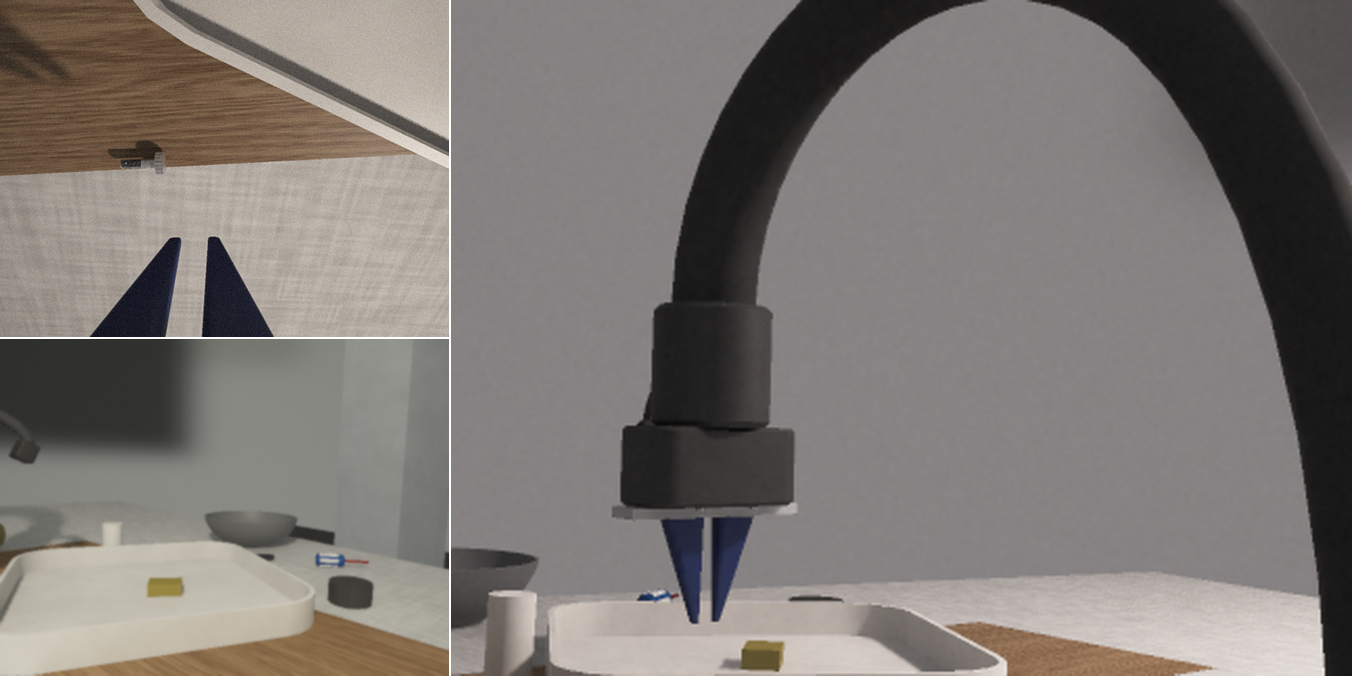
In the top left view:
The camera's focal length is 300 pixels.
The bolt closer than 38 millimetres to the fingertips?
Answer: No
